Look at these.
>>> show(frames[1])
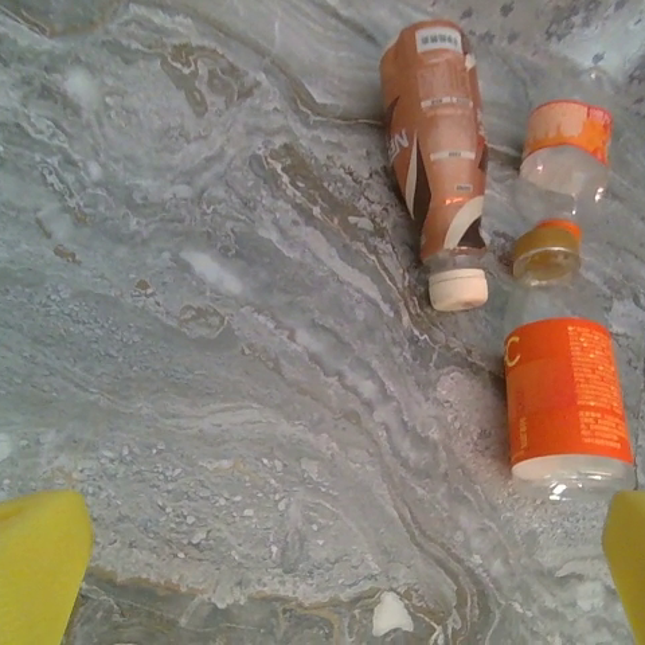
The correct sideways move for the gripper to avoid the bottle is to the left.
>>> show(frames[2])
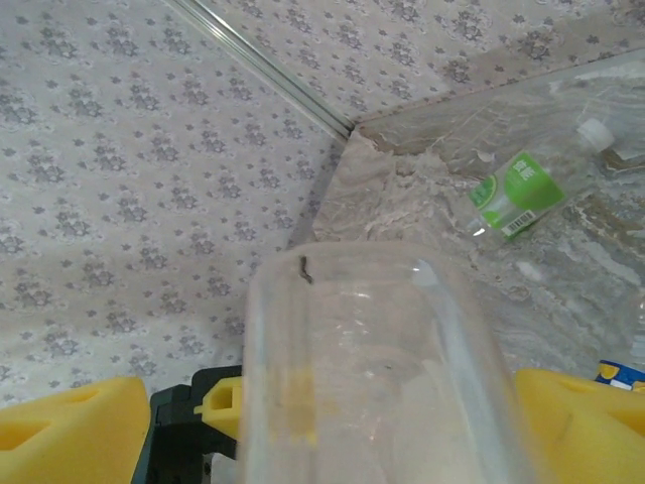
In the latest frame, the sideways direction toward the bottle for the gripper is right.
